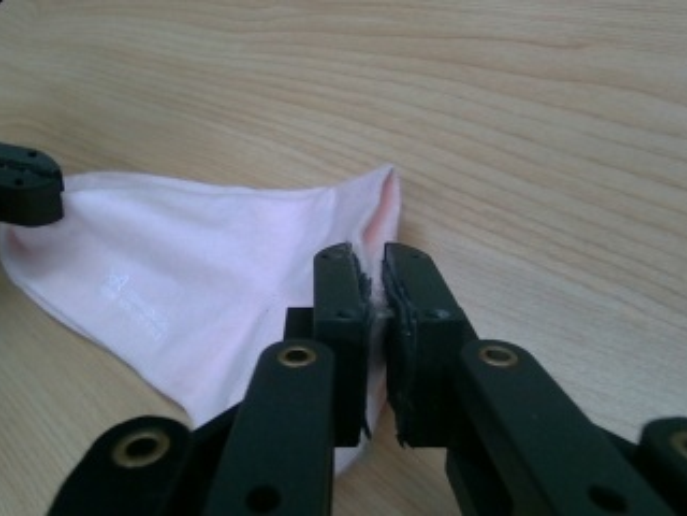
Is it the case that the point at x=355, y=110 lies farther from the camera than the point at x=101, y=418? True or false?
True.
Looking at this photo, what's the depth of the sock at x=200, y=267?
162 mm.
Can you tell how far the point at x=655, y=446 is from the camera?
55 mm.
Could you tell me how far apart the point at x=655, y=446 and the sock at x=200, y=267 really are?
139 mm.
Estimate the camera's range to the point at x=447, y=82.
175 mm.
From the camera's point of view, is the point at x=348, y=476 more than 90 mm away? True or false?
True.
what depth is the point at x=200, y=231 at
170 mm.
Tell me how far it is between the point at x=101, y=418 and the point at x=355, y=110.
143 mm.
